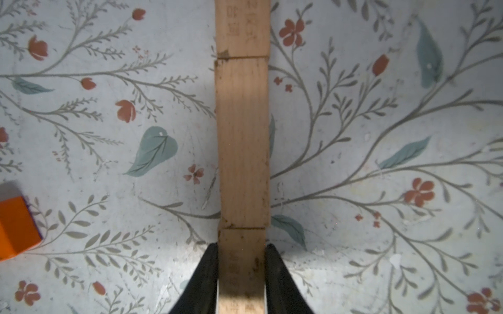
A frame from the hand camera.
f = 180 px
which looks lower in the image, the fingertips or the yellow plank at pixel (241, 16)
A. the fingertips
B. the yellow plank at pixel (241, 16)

A. the fingertips

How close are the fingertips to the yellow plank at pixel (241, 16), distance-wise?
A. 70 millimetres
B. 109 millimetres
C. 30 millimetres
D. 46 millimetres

B. 109 millimetres

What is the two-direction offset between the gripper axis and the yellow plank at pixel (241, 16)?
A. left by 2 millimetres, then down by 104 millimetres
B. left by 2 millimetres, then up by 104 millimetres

B. left by 2 millimetres, then up by 104 millimetres

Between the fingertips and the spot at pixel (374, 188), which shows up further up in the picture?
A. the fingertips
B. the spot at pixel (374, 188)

B. the spot at pixel (374, 188)

